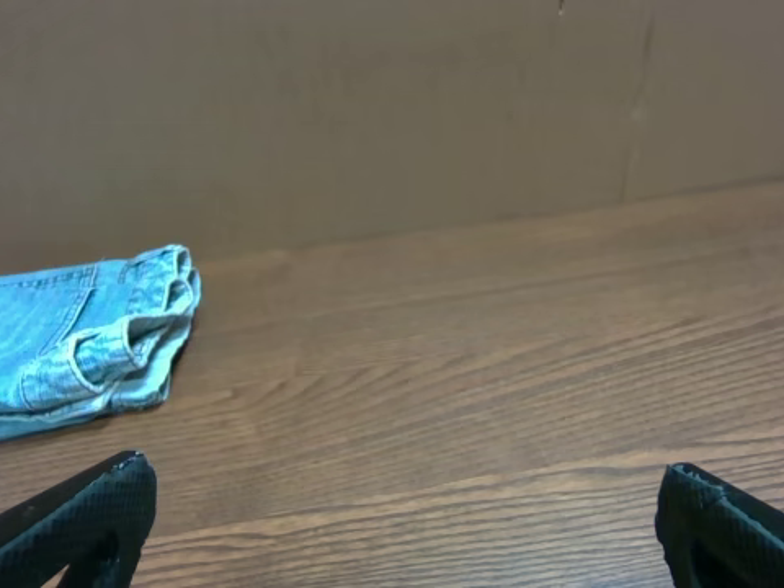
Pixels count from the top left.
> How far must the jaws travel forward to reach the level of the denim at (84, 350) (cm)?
23.0 centimeters
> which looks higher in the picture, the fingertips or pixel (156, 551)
the fingertips
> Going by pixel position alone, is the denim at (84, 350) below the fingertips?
no
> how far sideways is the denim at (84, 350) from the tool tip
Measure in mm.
left by 219 millimeters
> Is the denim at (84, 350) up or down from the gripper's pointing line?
down
